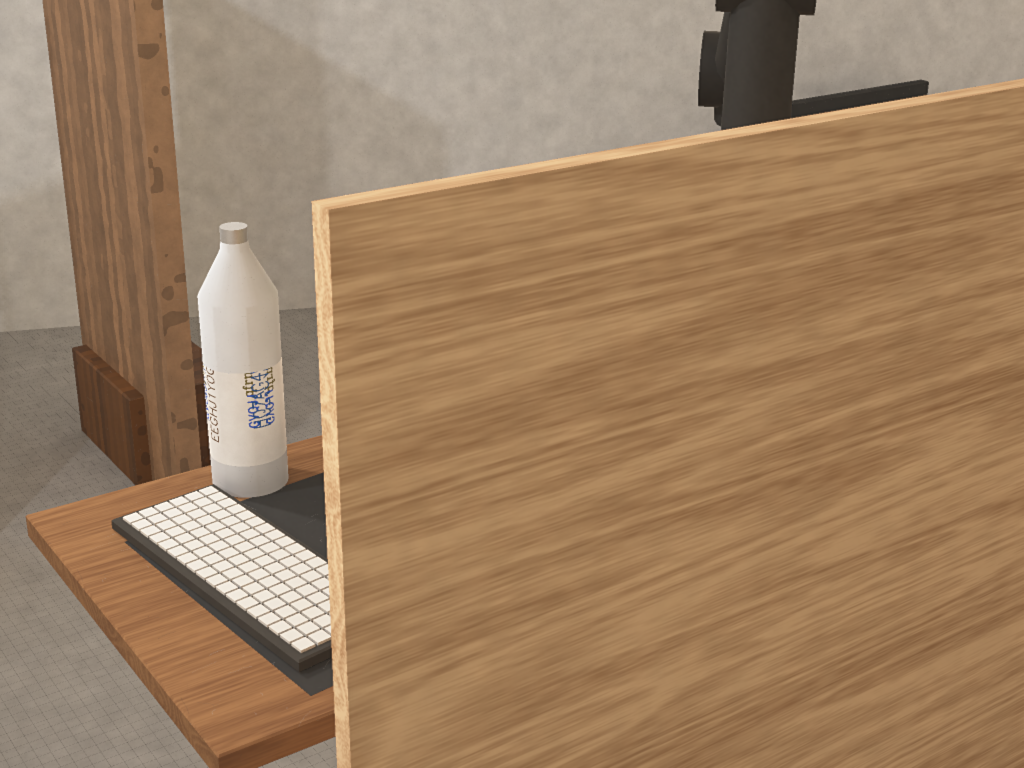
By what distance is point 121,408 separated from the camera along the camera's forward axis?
342.0 cm

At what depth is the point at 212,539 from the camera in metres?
1.522

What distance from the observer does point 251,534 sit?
1533 mm

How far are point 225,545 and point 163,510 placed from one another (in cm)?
11.1

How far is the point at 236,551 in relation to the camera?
1.499 metres

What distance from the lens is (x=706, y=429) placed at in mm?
1048

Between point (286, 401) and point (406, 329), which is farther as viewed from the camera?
point (286, 401)

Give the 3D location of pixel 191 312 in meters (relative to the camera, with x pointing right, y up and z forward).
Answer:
(-1.010, 0.225, 4.509)

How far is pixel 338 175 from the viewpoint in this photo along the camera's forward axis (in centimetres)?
445.6

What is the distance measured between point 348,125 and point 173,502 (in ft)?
9.705

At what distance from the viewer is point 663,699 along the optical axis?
112.7 centimetres

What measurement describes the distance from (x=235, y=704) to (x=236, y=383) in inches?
16.53

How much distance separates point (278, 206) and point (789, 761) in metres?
3.444

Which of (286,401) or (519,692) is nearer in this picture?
(519,692)

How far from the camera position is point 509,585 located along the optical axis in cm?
98.4

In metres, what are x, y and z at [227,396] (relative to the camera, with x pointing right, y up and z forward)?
(-0.317, -0.014, 1.594)

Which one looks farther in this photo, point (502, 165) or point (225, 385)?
point (502, 165)

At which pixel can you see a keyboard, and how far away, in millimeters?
(241, 569), 1468 millimeters
